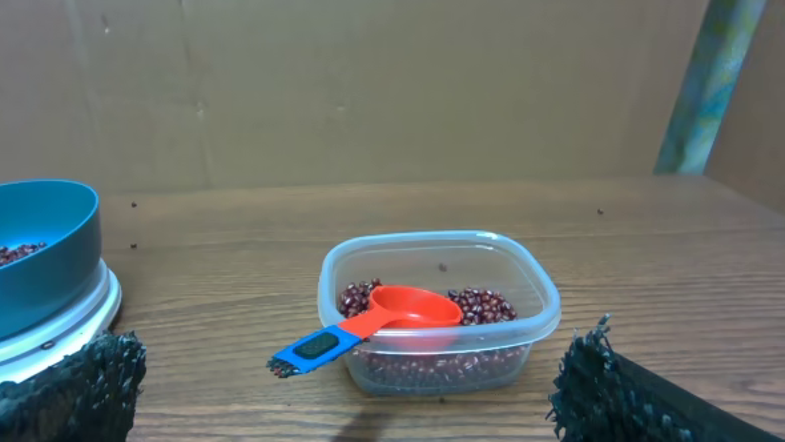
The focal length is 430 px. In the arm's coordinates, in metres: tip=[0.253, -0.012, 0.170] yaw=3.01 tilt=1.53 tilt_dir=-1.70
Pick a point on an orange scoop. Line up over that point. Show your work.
Orange scoop: pixel (414, 305)
Spot straight below the gripper: below the image
Error right in the image ≈ 0.039 m
Error up in the image ≈ 0.183 m
Image right, in the arm's axes = (cos(yaw), sin(yaw)) = (cos(3.01), sin(3.01)) = (-0.991, 0.131)
Image up, in the arm's axes = (-sin(yaw), cos(yaw)) = (-0.131, -0.991)
Move = error right × image right + error up × image up = 0.039 × (-0.991, 0.131) + 0.183 × (-0.131, -0.991) = (-0.063, -0.176) m
New position = tip + move = (0.253, -0.012) + (-0.063, -0.176) = (0.190, -0.188) m
Length of the move = √((-0.063)² + (-0.176)²) = 0.187 m
Lined up to begin with (within 0.02 m)? 0.187 ≥ 0.02, so no
